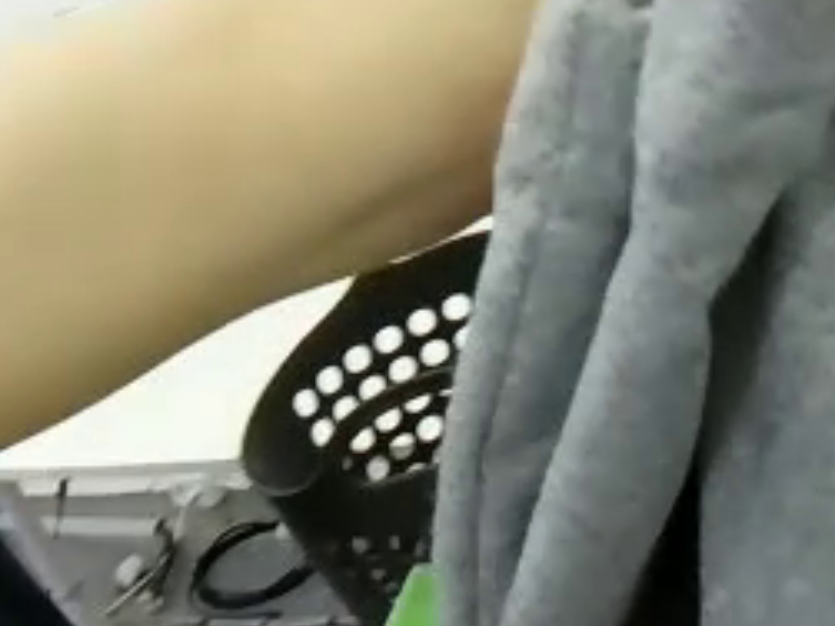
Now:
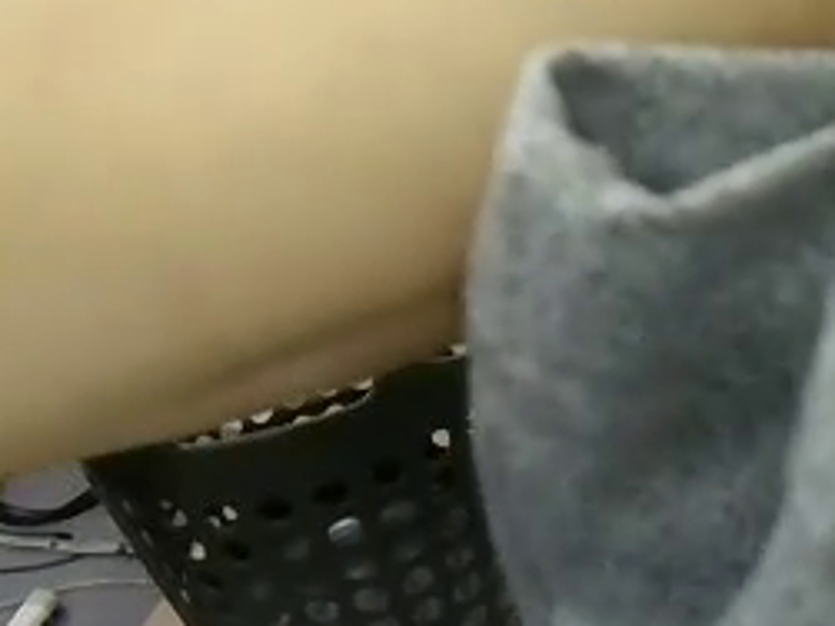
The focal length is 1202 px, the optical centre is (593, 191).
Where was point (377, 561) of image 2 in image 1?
hidden
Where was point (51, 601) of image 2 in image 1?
out of view
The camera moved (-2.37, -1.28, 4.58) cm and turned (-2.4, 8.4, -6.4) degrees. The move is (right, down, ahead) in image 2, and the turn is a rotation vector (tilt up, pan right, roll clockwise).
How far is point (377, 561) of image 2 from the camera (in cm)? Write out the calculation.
Match in image 1: hidden, so can't triangulate
Depth by eye: about 47.6 cm
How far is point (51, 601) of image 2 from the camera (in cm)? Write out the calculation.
Match in image 1: out of view, so can't triangulate
Depth by eye: about 181.2 cm
